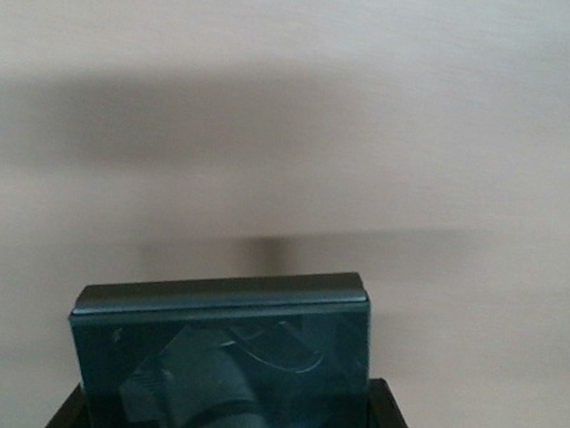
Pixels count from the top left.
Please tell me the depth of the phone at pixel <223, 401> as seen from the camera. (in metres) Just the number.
0.139
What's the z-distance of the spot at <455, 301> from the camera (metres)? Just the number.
0.189
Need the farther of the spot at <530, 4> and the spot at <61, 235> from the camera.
spot at <61, 235>
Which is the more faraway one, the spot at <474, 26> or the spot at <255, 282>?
spot at <474, 26>
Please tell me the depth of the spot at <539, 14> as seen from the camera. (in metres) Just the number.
0.160
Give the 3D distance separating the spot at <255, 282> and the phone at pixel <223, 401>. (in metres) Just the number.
0.033
